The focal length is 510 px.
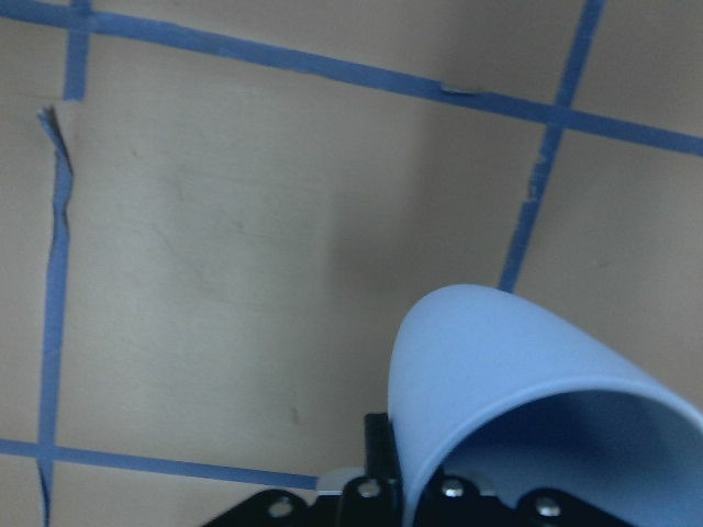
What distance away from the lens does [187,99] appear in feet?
0.819

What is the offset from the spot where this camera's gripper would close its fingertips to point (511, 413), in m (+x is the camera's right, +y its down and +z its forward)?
(0.052, 0.003, 0.049)

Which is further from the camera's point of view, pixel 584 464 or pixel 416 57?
pixel 416 57

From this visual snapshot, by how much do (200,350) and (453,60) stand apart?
0.205 m

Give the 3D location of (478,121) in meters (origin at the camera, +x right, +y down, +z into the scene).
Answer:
(0.064, -0.074, 0.263)

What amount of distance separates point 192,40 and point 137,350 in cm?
16.6

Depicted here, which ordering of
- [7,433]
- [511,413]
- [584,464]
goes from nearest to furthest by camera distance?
[584,464]
[511,413]
[7,433]

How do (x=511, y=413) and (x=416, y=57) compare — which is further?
(x=416, y=57)

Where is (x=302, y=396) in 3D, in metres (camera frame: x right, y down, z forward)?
(-0.030, 0.077, 0.298)

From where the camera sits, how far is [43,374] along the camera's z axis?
28.3 centimetres

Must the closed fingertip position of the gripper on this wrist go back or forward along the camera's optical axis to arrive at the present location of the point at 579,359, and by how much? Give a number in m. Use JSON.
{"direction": "back", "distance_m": 0.024}

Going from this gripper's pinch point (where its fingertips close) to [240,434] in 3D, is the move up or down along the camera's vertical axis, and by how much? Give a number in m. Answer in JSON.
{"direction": "down", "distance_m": 0.043}

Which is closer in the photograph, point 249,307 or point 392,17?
point 392,17

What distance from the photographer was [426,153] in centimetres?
26.5

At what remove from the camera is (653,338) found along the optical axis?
0.304 meters

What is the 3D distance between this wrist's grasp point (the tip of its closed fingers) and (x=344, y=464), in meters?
0.167

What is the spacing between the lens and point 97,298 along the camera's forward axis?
0.273 meters

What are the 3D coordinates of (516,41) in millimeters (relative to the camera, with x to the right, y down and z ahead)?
(81, -112, 253)

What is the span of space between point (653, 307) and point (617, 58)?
14.2cm

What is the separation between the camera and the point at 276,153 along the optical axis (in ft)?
0.852

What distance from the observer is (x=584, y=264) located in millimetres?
288

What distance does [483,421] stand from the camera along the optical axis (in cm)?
12.0

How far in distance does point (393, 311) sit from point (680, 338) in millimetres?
176

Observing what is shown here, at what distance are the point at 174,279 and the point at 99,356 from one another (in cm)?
6.3

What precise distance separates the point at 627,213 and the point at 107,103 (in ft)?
0.913

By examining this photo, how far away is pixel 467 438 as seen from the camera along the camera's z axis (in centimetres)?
20.3

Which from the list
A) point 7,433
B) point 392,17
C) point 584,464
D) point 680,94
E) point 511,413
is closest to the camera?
point 584,464
